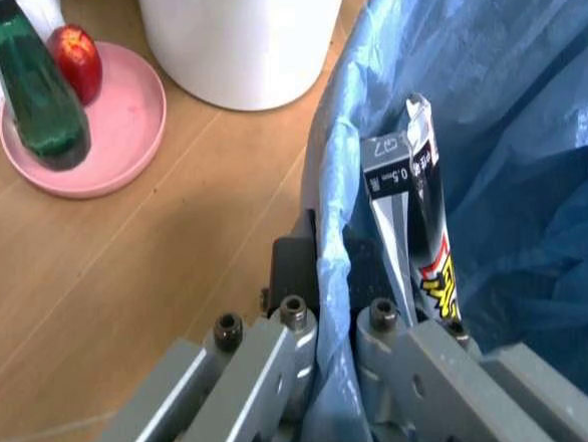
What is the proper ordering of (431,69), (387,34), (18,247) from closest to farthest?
(387,34) < (431,69) < (18,247)

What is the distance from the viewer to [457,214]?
236mm

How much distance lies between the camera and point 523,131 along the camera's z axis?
0.19m

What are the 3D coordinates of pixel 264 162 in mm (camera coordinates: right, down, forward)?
(-48, -72, 536)

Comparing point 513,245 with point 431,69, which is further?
point 513,245

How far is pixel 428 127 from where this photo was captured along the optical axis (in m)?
0.16

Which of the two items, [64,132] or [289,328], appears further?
[64,132]

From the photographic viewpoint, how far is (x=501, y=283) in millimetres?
233

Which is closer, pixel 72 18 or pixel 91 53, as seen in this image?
pixel 91 53

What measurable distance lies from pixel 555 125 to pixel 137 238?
17.71 inches

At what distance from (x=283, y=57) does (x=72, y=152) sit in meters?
0.32

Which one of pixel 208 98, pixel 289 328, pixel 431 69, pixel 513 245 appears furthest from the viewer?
pixel 208 98

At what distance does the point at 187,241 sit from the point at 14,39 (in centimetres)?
24.8

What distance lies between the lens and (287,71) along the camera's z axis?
1.737 feet

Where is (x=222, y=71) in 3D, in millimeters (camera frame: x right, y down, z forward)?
(-110, -172, 504)

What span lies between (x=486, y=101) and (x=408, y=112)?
0.205ft

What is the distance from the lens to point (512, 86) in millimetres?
180

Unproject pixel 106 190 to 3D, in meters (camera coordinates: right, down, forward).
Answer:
(-0.258, -0.031, 0.447)

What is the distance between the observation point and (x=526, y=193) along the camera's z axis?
20.2cm

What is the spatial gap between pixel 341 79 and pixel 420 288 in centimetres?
9.5

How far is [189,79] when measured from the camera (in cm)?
52.9

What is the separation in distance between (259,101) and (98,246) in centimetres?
29.2

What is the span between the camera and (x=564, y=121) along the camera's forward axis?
0.17 metres
